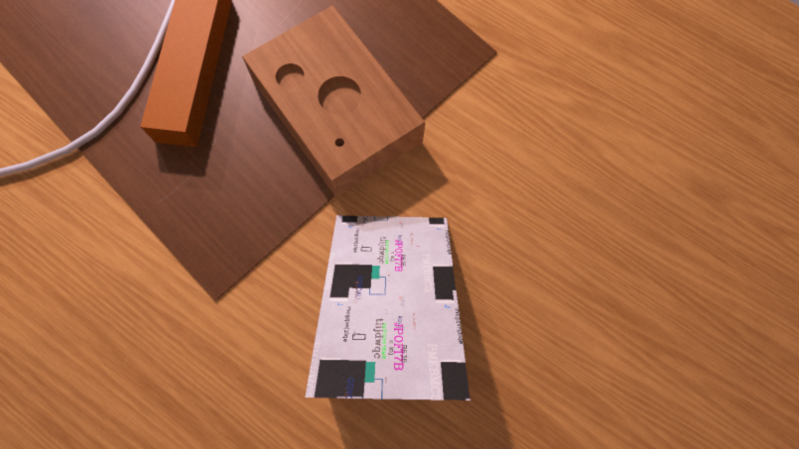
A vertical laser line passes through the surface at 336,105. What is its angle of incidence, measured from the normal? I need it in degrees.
about 0°

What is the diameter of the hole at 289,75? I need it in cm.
about 2.0 cm

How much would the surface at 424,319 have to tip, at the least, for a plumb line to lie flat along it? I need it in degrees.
about 52°

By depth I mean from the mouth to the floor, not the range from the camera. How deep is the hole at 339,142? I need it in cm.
about 0.8 cm

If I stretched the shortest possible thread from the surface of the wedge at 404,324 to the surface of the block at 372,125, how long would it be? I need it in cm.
about 1.3 cm

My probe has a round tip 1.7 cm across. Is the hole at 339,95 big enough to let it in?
yes

